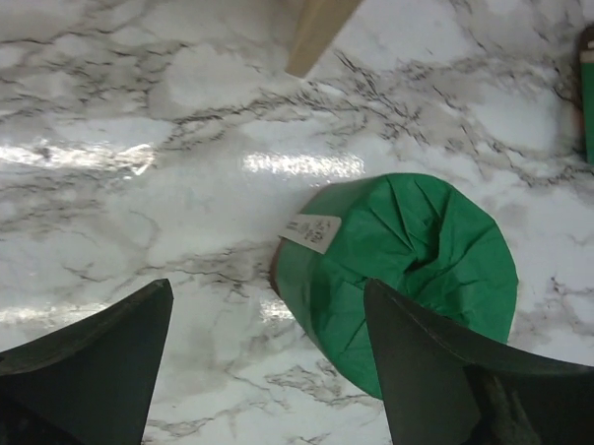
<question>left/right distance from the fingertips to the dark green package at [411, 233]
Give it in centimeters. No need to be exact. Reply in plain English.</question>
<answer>The horizontal offset in the image from the tool tip to the dark green package at [411, 233] is 7 cm to the right.</answer>
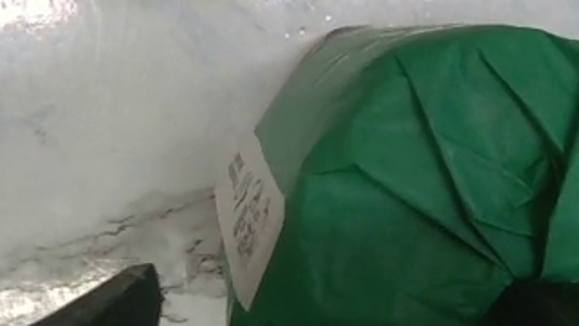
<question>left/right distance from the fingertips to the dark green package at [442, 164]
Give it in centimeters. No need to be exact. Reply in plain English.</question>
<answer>The horizontal offset in the image from the tool tip to the dark green package at [442, 164] is 2 cm to the right.</answer>
